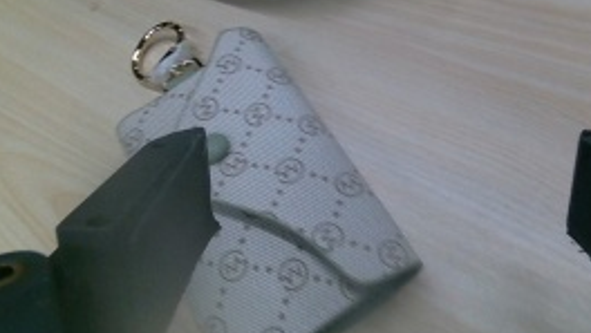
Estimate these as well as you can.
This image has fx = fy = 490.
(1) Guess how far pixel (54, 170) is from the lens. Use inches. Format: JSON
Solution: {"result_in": 8.1}
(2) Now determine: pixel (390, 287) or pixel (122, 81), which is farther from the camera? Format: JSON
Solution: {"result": "pixel (122, 81)"}
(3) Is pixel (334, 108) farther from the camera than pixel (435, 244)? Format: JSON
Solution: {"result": true}
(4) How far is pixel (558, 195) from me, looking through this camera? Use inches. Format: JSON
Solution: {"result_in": 5.6}
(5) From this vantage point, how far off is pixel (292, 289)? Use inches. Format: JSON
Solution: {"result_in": 5.4}
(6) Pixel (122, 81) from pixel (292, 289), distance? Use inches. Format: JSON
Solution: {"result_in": 5.1}
